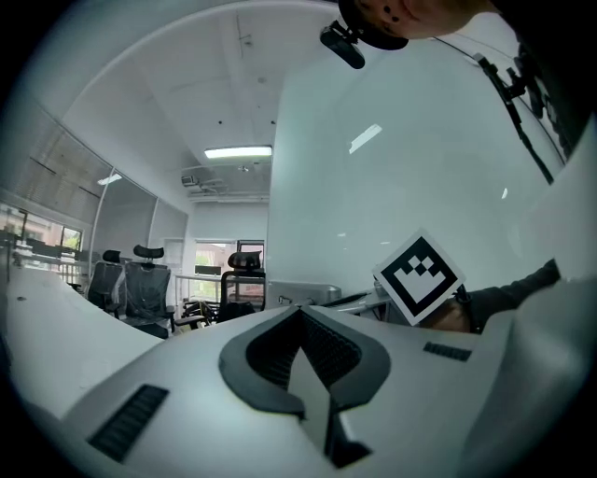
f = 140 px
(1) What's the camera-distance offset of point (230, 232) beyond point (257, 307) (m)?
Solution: 2.89 meters
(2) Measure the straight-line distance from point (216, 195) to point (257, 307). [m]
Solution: 3.97 meters
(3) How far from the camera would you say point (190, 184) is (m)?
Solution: 3.34 meters
